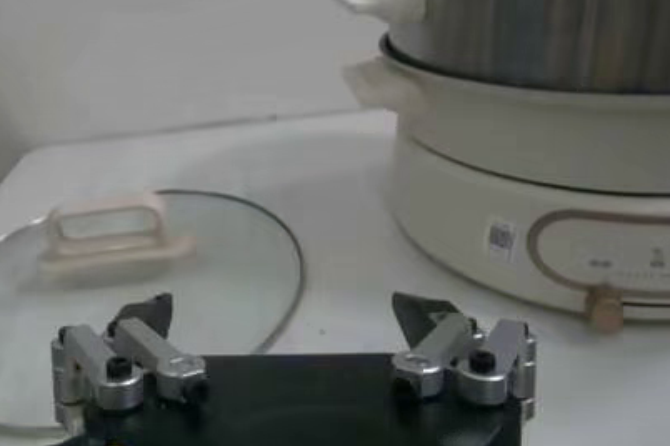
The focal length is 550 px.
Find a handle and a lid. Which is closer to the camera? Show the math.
Handle: pixel (74, 253), depth ≈ 41.4 cm
Lid: pixel (195, 245), depth ≈ 46.1 cm
Comparison: 41.4 < 46.1
Closer to the camera: handle
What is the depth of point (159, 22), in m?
0.671
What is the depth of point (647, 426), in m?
0.269
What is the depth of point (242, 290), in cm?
40.0
